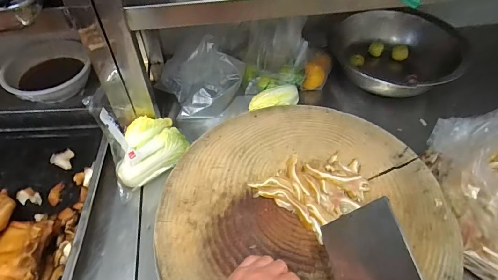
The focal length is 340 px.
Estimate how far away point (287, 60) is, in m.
0.707
